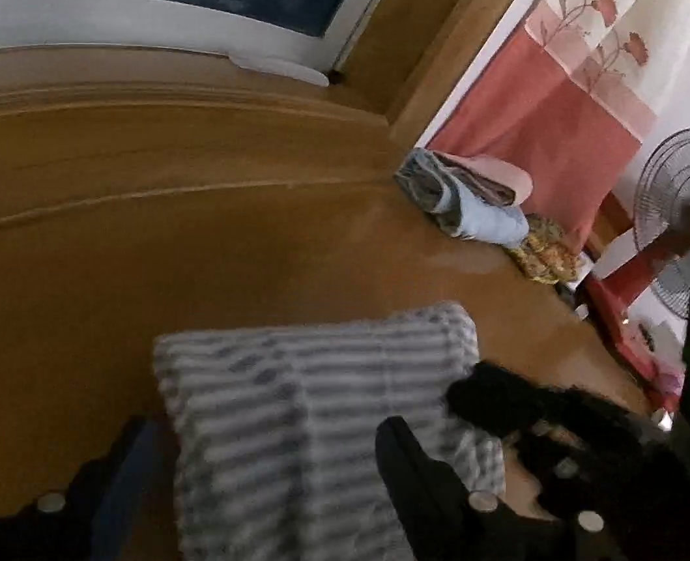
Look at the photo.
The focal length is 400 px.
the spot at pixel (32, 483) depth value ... 113 millimeters
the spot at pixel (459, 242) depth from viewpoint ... 522 millimeters
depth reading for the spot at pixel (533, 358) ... 428 millimeters
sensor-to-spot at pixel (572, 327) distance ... 594 millimeters
